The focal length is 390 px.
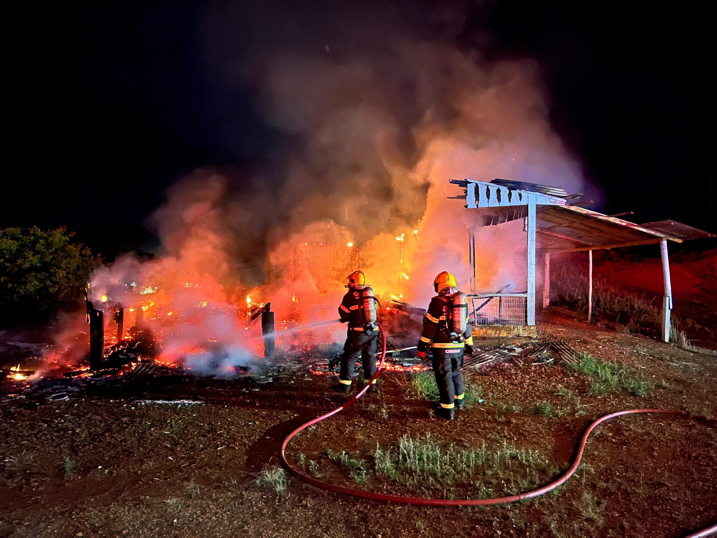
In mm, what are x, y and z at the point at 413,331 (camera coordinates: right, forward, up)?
(1349, 9422, -1520)

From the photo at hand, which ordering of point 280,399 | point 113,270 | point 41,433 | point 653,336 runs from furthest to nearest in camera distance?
1. point 113,270
2. point 653,336
3. point 280,399
4. point 41,433

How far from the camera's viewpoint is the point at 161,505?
291 centimetres

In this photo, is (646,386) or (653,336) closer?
(646,386)

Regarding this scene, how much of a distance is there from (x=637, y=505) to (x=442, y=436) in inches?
69.0

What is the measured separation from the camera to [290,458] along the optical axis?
3.69m

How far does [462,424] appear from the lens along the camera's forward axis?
4594 millimetres

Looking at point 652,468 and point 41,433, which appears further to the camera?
point 41,433

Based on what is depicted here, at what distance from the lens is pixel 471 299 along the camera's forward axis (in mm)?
9734

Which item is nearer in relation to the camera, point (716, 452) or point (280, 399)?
point (716, 452)

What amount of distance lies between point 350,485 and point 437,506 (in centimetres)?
72

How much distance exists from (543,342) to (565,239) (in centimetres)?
595

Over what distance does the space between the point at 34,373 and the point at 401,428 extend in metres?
6.75

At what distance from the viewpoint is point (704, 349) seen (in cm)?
860

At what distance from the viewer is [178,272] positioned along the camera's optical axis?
18641 millimetres

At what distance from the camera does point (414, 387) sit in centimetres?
578

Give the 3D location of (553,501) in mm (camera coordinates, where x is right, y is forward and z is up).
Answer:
(1520, 3010, -1810)

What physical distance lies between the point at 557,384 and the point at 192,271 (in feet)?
58.3

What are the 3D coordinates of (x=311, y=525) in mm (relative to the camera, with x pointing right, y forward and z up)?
(-334, 2717, -1803)

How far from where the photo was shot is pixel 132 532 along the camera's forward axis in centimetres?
261

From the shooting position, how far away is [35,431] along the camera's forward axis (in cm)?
416

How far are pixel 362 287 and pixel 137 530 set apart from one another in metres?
4.10

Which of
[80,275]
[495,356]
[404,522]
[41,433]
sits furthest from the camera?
[80,275]
